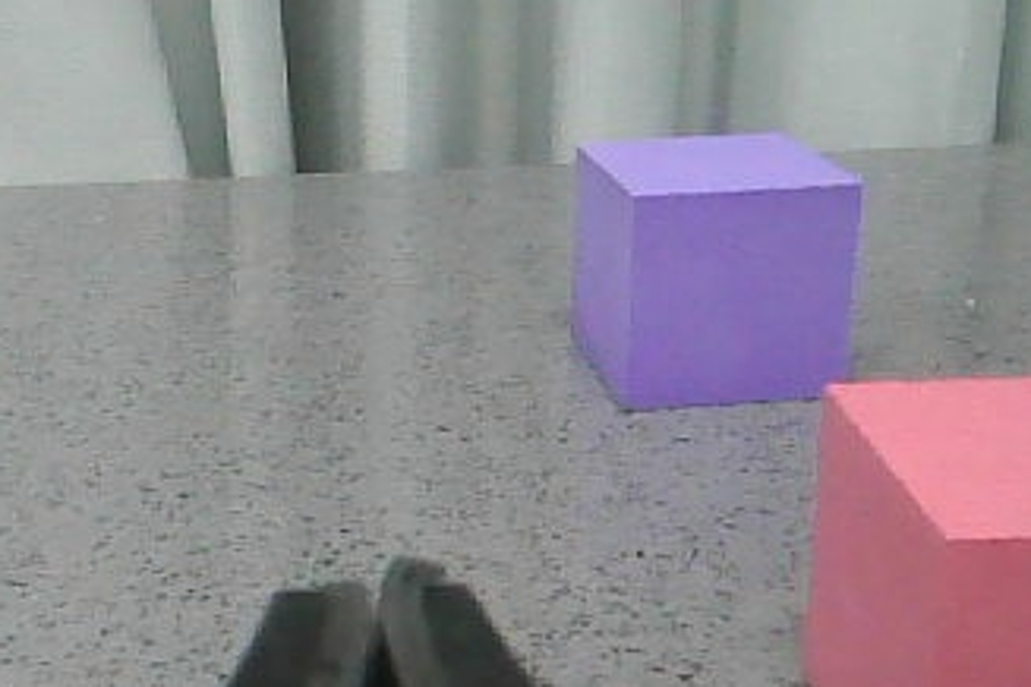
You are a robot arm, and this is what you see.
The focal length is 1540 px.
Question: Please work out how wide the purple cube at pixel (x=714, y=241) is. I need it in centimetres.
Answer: 7.8 centimetres

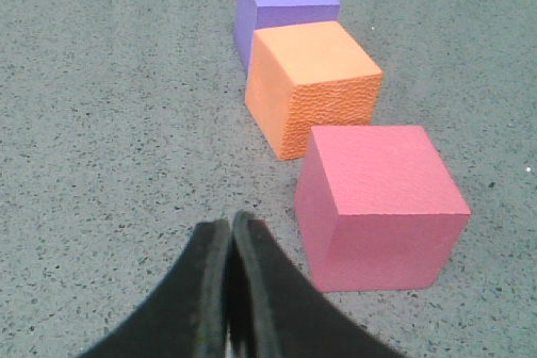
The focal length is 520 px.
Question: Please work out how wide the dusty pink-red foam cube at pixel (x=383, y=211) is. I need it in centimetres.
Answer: 8.9 centimetres

